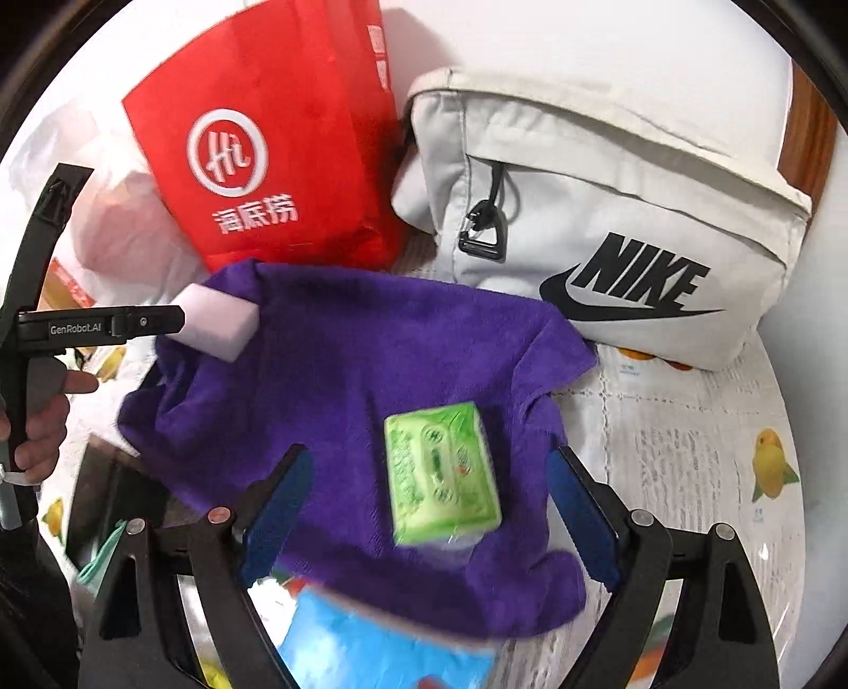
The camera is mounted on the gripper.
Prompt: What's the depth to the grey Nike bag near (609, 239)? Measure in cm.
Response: 16.3 cm

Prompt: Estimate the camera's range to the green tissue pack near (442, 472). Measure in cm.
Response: 16.2 cm

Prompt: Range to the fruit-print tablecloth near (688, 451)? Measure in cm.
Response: 17.4 cm

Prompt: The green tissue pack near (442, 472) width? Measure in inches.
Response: 2.2 in

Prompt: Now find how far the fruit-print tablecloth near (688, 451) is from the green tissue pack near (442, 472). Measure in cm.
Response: 18.0 cm

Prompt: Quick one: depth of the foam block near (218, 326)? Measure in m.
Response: 0.229 m

